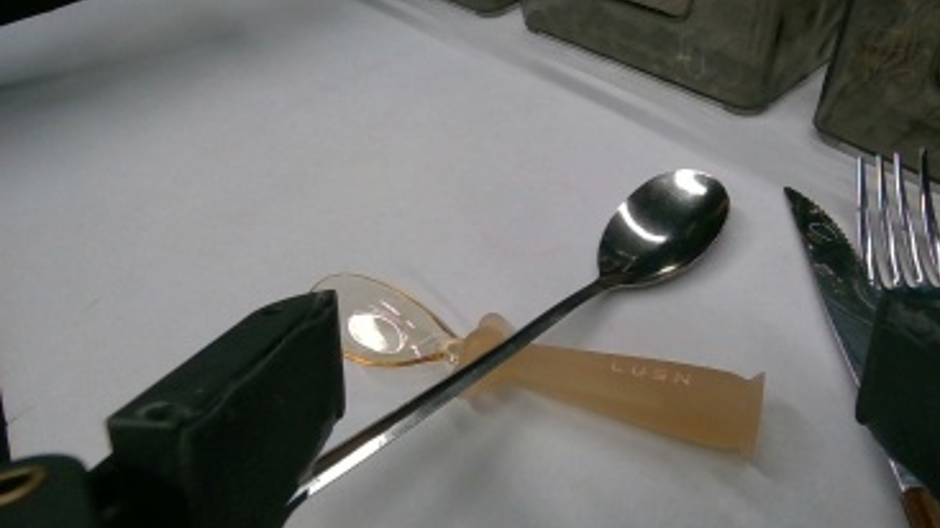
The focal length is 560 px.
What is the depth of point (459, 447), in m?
0.14
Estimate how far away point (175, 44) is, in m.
0.36
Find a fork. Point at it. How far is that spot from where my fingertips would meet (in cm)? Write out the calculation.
Where the fingertips would meet: at (586, 301), depth ≈ 11.2 cm
Fork: at (907, 267), depth ≈ 16.2 cm
Forward = object depth - fingertip depth = 16.2 - 11.2 = 5.0 cm
Right of the fingertips ≈ 9.8 cm
Down from the fingertips ≈ -0.7 cm
Straight-line distance = √(forward² + right² + down²) = √(5.0² + 9.8² + (-0.7)²) = 11.0 cm
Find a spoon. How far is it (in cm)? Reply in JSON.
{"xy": [664, 224], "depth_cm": 17.8}
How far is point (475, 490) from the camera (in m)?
0.14
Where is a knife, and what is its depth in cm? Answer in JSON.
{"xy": [849, 296], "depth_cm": 15.8}
